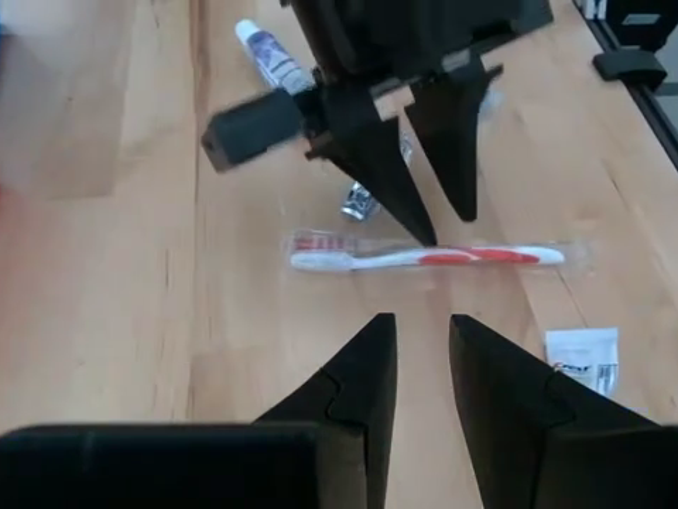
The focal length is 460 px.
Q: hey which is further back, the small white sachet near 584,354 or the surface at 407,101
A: the surface at 407,101
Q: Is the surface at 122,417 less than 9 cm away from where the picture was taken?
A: no
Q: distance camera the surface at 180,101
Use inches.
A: around 12.7 in
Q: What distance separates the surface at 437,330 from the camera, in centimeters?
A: around 24.5 cm
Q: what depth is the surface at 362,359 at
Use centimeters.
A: around 8.0 cm
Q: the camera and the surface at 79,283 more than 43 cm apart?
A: no
